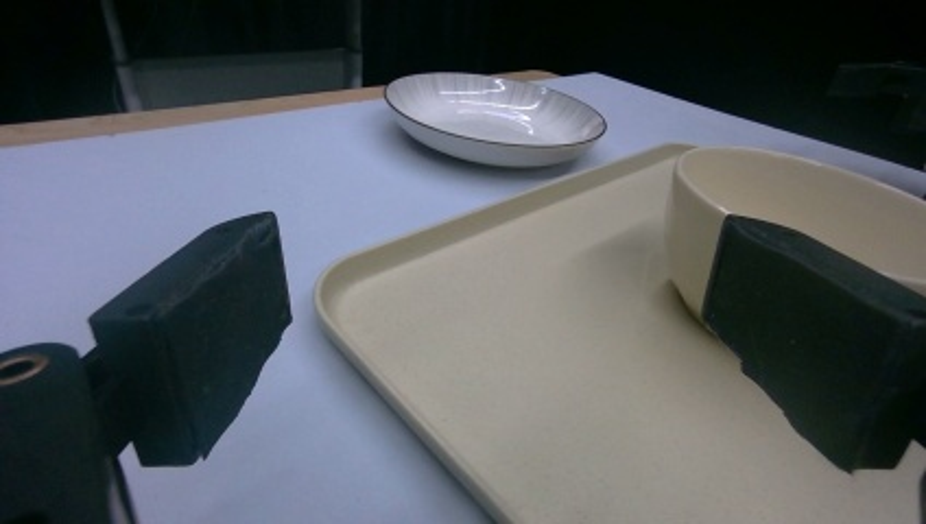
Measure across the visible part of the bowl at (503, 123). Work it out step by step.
Real size ~ 16.5 cm
Edges: (389, 104), (596, 138)
Size in the image = sqrt((596 - 389)**2 + (138 - 104)**2) = 210 px
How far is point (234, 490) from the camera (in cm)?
13.8
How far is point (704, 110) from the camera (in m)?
0.577
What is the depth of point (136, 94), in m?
1.397
